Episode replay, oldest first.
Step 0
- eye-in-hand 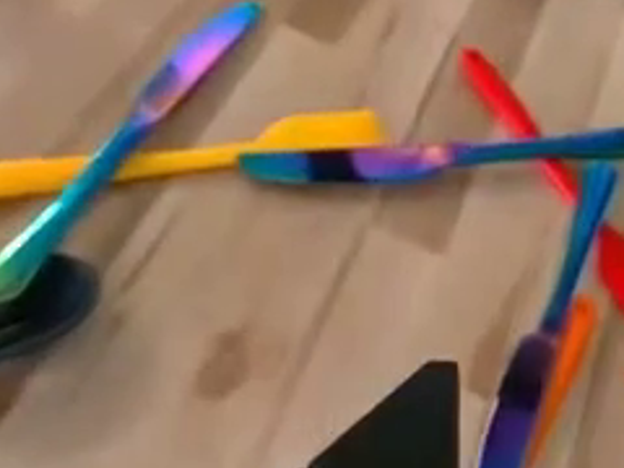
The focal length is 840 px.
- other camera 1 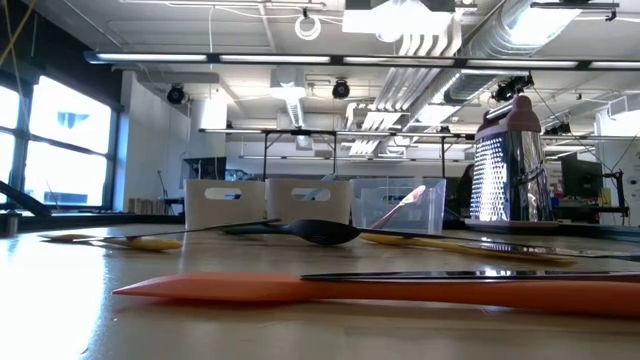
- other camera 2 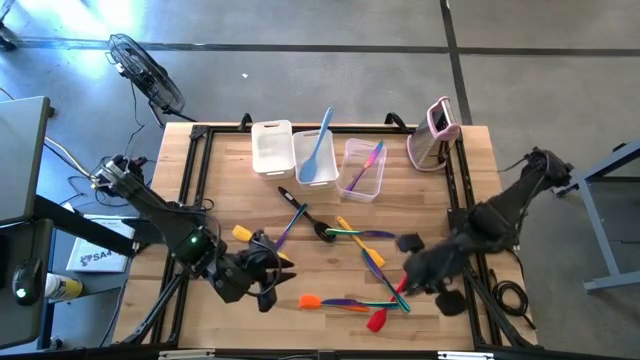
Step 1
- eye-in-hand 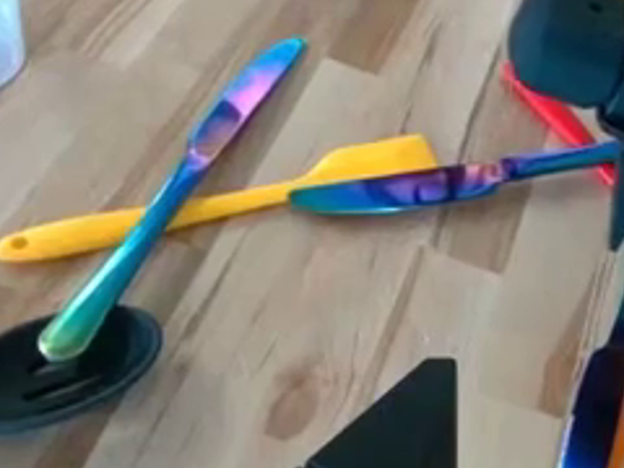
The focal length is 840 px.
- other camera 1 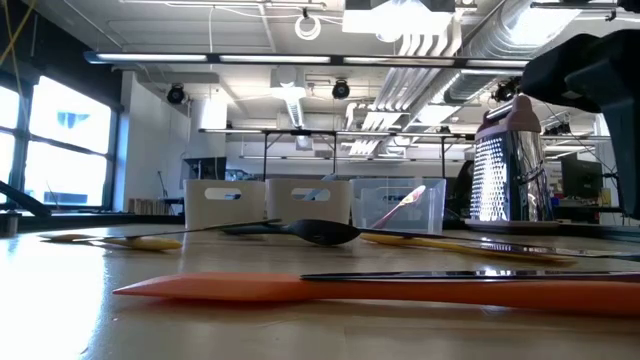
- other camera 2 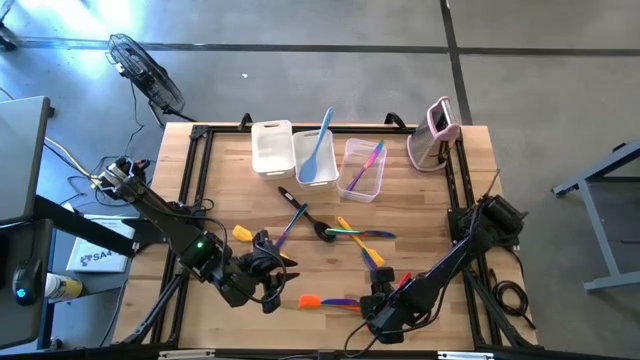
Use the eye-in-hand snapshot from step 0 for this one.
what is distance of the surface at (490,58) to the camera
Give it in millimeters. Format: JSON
{"answer_mm": 501}
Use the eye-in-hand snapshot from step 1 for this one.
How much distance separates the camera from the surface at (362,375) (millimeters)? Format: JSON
{"answer_mm": 367}
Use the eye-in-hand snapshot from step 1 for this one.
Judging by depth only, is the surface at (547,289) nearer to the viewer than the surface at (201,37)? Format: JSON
{"answer": true}
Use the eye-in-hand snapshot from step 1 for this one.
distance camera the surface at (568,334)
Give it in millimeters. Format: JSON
{"answer_mm": 381}
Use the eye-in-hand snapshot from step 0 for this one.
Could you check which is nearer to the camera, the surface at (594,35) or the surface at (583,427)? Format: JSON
{"answer": "surface at (583,427)"}
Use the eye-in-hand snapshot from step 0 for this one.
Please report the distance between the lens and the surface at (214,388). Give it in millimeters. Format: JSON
{"answer_mm": 361}
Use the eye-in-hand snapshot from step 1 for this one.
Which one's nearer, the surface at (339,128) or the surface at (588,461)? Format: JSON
{"answer": "surface at (588,461)"}
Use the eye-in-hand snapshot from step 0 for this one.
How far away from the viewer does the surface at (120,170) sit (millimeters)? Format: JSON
{"answer_mm": 407}
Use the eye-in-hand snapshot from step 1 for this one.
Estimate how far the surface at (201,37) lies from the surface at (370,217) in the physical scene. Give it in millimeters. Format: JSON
{"answer_mm": 149}
